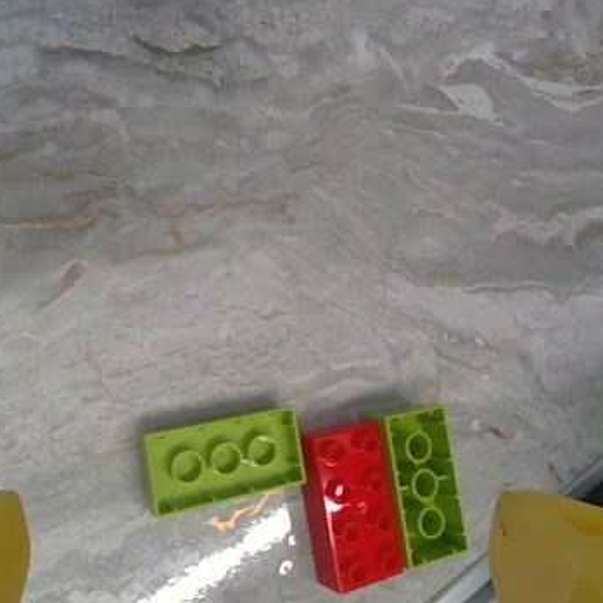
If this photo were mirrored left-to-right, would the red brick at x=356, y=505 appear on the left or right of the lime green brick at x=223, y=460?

Left.

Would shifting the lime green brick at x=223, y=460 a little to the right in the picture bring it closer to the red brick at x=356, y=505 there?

Yes.

